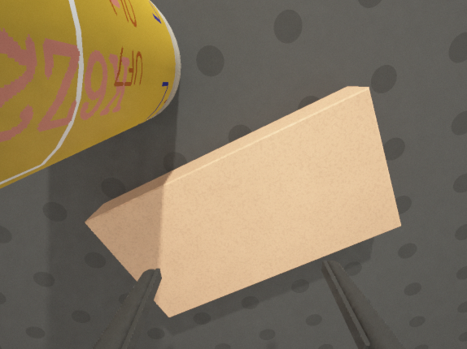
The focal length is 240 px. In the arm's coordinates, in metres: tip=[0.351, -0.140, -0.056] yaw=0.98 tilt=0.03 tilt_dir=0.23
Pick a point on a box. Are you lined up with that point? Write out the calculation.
Box: pixel (257, 204)
Spot straight below the gripper: (238, 218)
Error right in the image ≈ 0.011 m
Error up in the image ≈ 0.009 m
Image right, in the arm's axes = (cos(yaw), sin(yaw)) = (cos(0.98), sin(0.98)) = (0.557, 0.830)
Image up, in the arm's axes = (-sin(yaw), cos(yaw)) = (-0.830, 0.557)
Move = error right · image right + error up · image up = 0.011 · (0.557, 0.830) + 0.009 · (-0.830, 0.557) = (-0.001, 0.014) m
Goal = tip + move = (0.351, -0.140) + (-0.001, 0.014) = (0.350, -0.126) m
Distance to move = √((-0.001)² + 0.014²) = 0.014 m
Lined up (within 0.02 m)? 0.014 < 0.02, so yes
